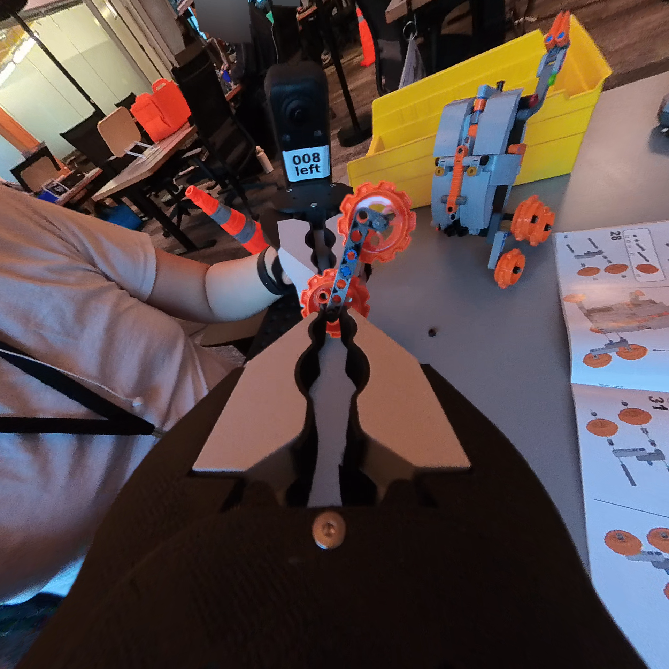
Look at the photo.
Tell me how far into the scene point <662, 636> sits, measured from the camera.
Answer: 14.6 centimeters.
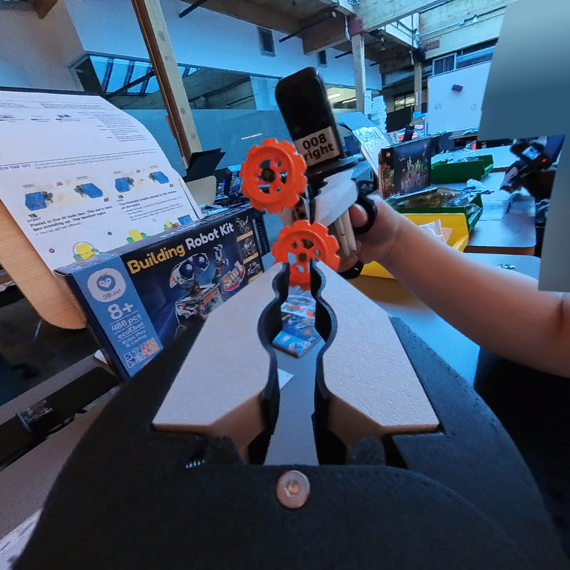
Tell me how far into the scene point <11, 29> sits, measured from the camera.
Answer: 346.4 centimeters.
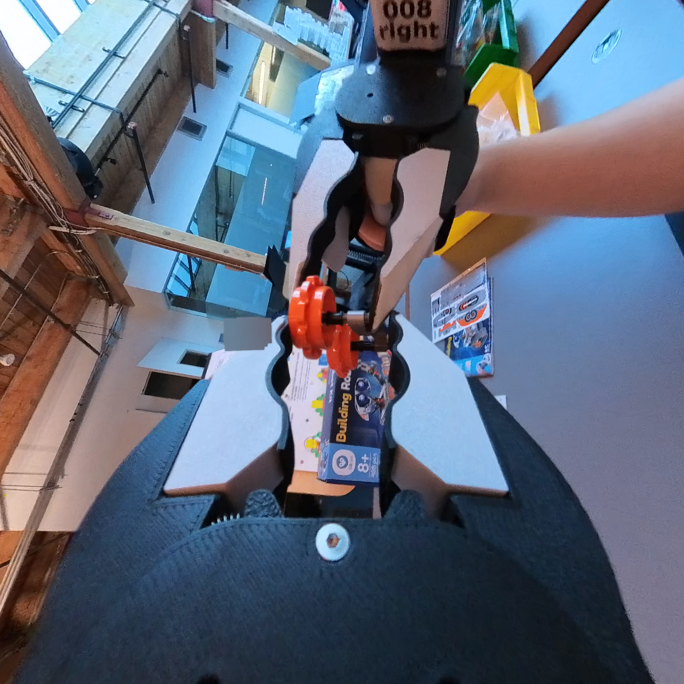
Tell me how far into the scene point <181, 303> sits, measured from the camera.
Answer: 453.0 centimeters.
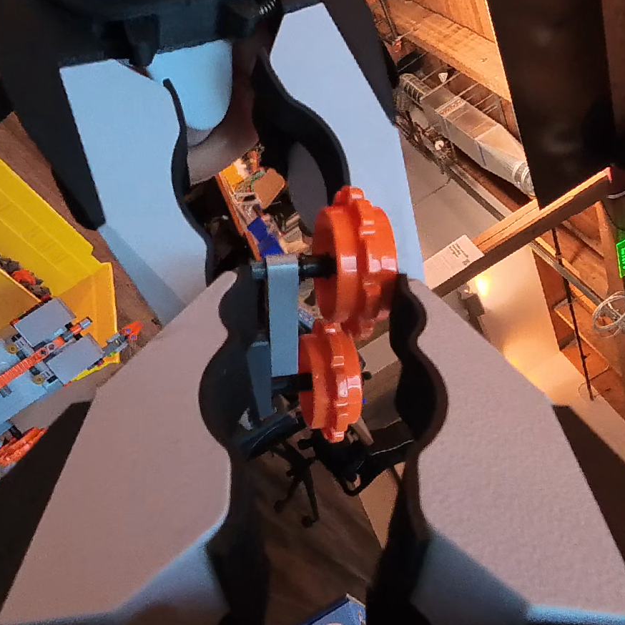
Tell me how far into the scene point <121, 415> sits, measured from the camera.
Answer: 9.1 centimeters.
